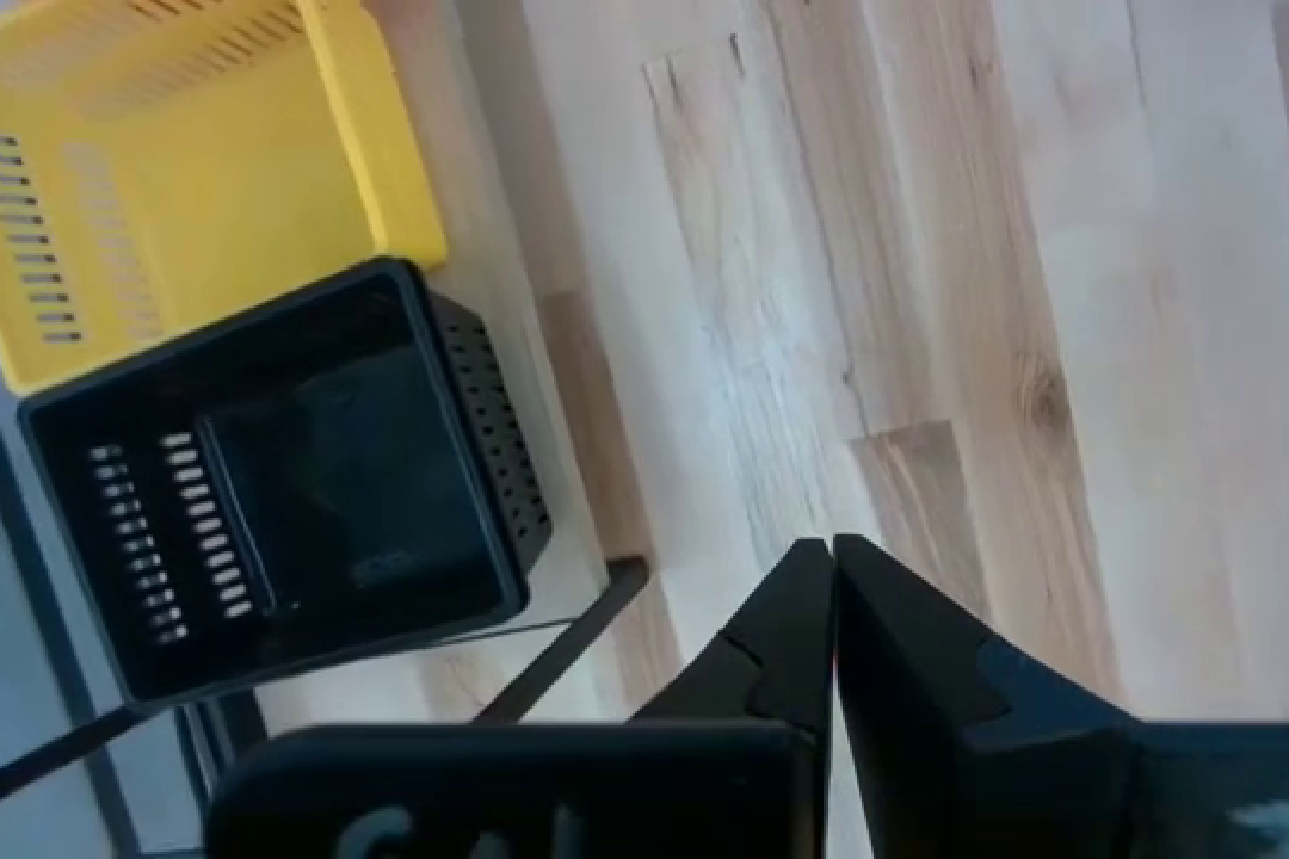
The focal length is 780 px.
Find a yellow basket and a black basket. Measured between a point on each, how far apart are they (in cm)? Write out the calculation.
Yellow basket: pixel (204, 168), depth ≈ 30.2 cm
Black basket: pixel (282, 464), depth ≈ 30.9 cm
Difference in the image plane ≈ 12.0 cm
Depth difference = 30.9 - 30.2 = 0.7 cm
Distance = √(difference in the image plane² + depth difference²) = √(12.0² + 0.7²) = 12.0 cm
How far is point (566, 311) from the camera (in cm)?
32.6
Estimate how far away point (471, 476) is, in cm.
22.7
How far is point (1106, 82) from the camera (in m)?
0.27
